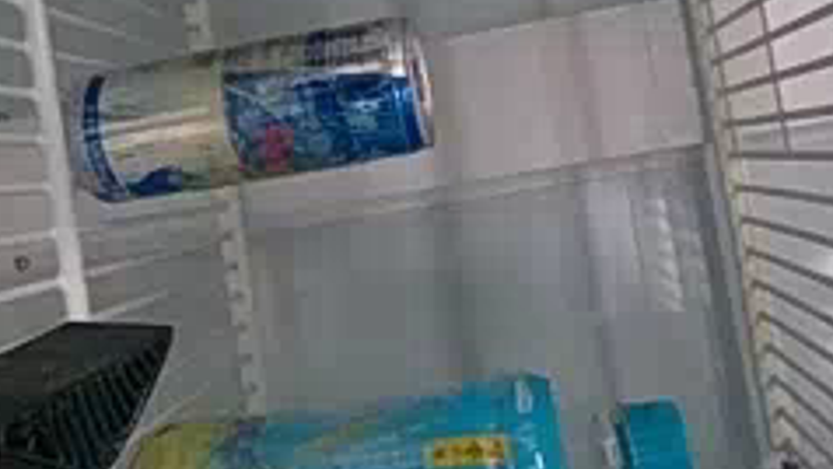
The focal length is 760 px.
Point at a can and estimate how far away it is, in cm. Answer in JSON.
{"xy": [257, 113], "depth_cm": 27.3}
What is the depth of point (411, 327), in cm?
45.3
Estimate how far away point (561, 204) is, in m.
0.45
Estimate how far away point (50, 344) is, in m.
0.15
